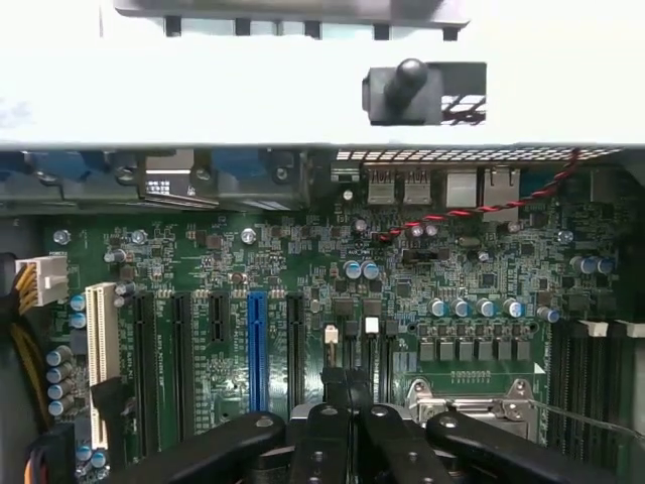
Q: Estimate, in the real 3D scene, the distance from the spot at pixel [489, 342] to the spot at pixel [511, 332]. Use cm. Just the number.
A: 1.6
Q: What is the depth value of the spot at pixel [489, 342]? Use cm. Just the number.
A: 21.1
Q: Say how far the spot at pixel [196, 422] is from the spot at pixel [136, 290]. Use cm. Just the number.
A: 8.0
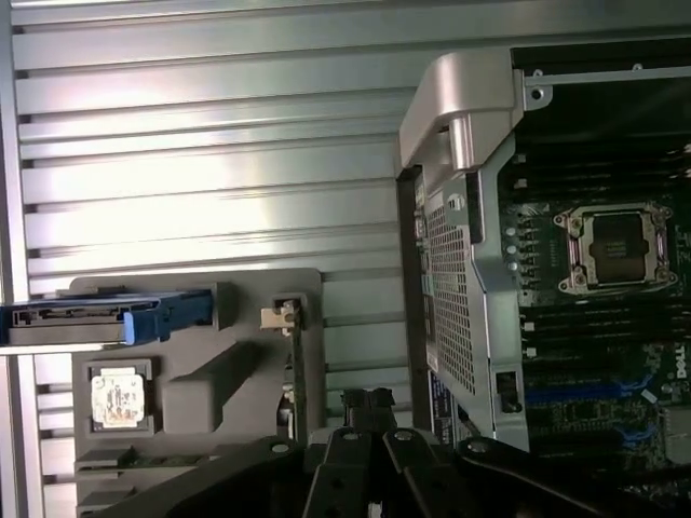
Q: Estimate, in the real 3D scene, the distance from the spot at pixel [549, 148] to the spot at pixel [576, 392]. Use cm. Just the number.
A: 20.7
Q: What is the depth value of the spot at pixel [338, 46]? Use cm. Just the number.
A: 37.1
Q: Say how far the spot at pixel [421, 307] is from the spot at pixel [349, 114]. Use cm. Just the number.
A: 17.8
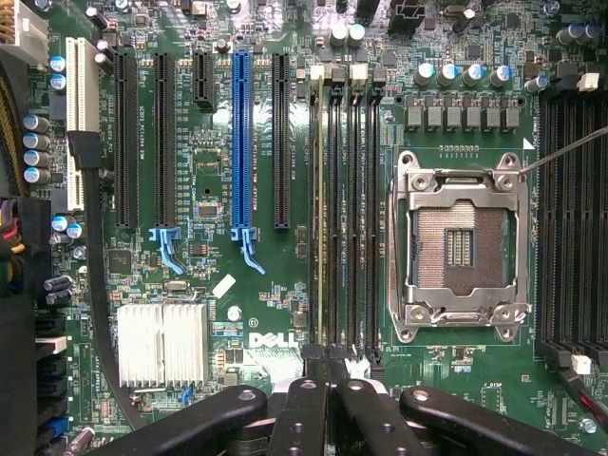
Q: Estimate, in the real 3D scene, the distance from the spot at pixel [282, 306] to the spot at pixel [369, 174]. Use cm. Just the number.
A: 8.5
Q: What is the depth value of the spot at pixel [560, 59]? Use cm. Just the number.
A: 20.2
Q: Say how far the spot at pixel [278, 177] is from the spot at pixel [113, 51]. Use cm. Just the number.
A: 10.8
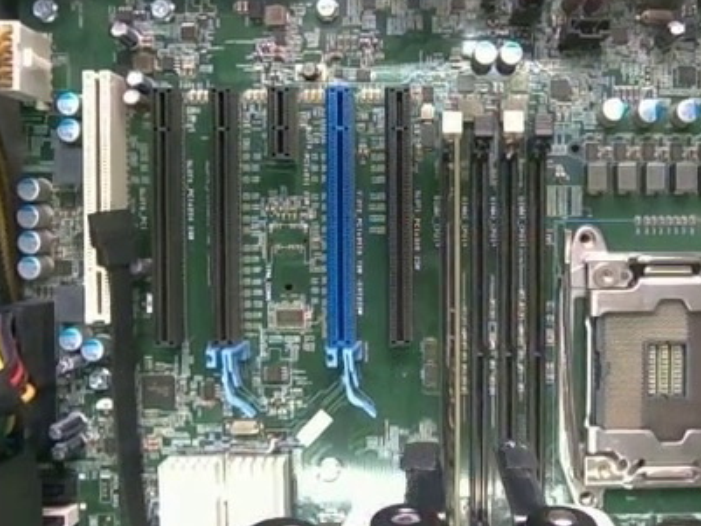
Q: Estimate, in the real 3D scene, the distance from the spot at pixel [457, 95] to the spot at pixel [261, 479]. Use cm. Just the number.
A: 15.3
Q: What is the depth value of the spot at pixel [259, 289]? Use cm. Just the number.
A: 25.4
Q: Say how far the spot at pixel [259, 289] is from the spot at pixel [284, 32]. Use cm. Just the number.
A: 9.3
